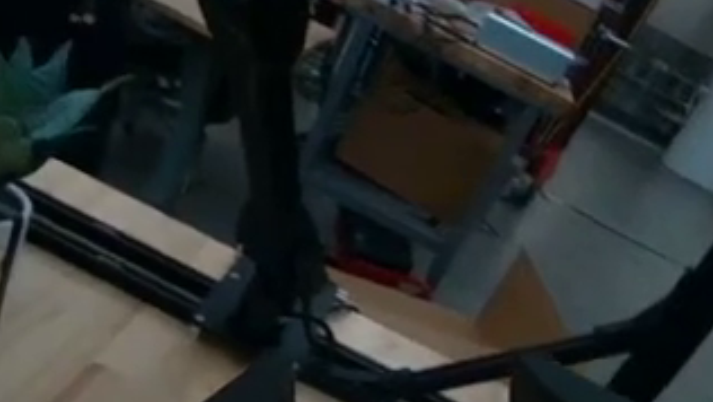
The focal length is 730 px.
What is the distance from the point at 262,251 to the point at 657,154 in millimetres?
5670

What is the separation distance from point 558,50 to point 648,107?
3759 mm

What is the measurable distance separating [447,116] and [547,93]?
0.444m

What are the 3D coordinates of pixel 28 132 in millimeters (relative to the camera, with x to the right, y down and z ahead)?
(-289, -60, 645)

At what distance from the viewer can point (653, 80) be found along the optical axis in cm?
570.0

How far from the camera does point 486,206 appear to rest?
8.997 feet

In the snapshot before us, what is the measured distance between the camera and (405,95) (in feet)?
8.807

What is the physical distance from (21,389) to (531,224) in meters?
4.047

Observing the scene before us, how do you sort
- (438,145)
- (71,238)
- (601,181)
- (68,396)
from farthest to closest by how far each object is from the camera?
(601,181), (438,145), (71,238), (68,396)

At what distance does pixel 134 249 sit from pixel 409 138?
1978 millimetres

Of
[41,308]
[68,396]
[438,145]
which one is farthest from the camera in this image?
[438,145]

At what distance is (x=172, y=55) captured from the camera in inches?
114.70

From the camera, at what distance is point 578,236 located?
461.3 cm

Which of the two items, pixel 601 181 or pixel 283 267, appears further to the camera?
pixel 601 181

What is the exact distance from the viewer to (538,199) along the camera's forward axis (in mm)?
4945

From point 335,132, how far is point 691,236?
3.377m

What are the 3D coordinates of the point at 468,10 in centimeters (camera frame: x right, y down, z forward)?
(39.3, -66.9, 265.4)

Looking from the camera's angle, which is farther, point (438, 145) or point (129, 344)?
point (438, 145)

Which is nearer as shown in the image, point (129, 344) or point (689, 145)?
point (129, 344)

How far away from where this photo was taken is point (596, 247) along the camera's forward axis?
15.044 ft

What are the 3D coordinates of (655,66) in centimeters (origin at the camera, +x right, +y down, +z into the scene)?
(227.2, -101.3, 568.2)

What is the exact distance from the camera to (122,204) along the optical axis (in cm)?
92.6

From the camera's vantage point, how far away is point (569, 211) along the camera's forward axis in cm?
503.6
